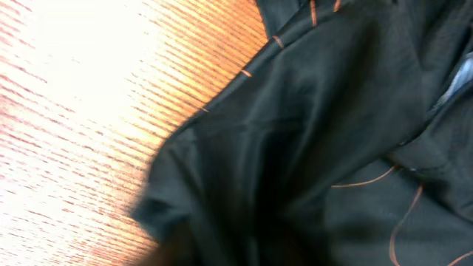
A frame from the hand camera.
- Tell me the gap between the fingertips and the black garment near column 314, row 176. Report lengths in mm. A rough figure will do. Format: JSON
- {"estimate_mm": 40}
